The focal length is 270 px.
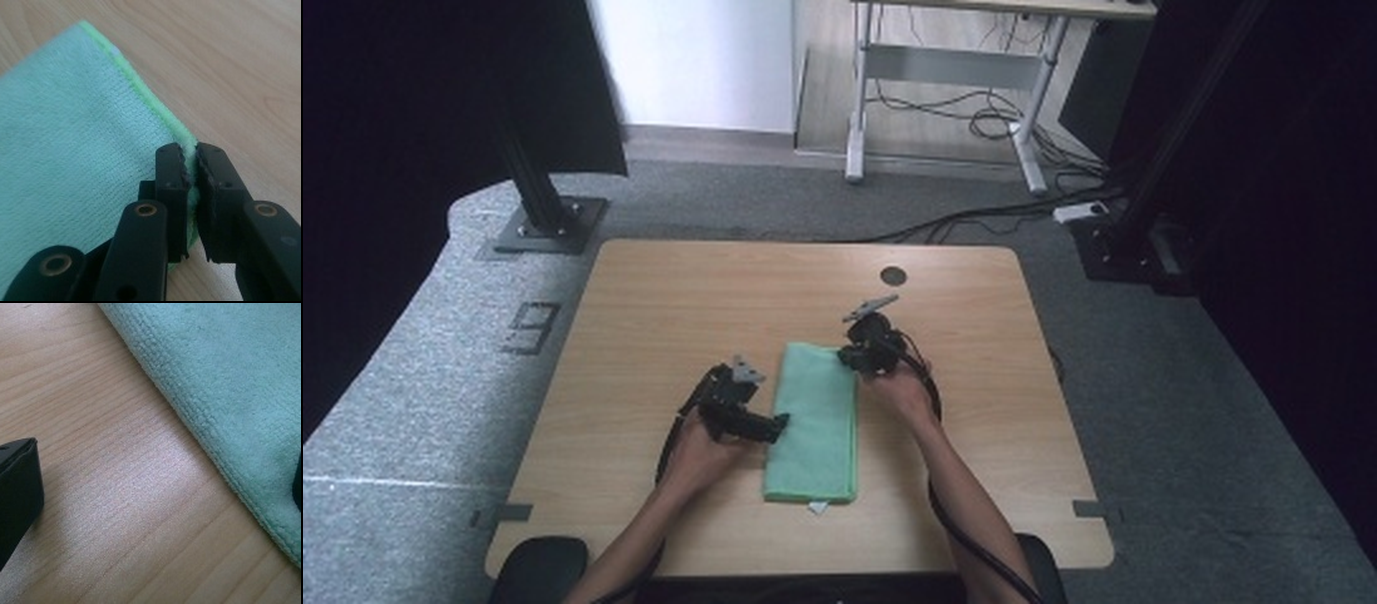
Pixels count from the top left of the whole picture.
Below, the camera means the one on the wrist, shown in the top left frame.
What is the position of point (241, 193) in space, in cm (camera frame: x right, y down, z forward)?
(2.5, 1.2, 7.3)

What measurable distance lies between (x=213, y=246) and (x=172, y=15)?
14.4 centimetres

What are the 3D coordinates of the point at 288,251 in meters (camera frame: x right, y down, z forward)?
(0.029, 0.021, 0.054)

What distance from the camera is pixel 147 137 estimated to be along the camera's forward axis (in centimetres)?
11.5

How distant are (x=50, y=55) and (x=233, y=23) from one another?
0.109 meters

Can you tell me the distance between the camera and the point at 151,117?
0.119 metres

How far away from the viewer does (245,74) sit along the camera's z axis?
149 mm

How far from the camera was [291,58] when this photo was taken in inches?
5.97

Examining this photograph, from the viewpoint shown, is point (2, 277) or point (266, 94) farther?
point (266, 94)

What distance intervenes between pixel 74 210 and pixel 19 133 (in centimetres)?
4.3

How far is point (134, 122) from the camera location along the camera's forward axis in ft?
0.390

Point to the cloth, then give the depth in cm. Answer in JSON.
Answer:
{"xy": [24, 188], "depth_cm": 10.5}

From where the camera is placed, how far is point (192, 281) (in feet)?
0.366

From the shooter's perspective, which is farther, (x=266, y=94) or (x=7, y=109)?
(x=266, y=94)

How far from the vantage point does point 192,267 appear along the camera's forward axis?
0.373 ft

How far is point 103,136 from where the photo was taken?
0.117m

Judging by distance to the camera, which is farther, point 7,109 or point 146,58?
point 146,58

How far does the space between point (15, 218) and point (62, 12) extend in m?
0.133
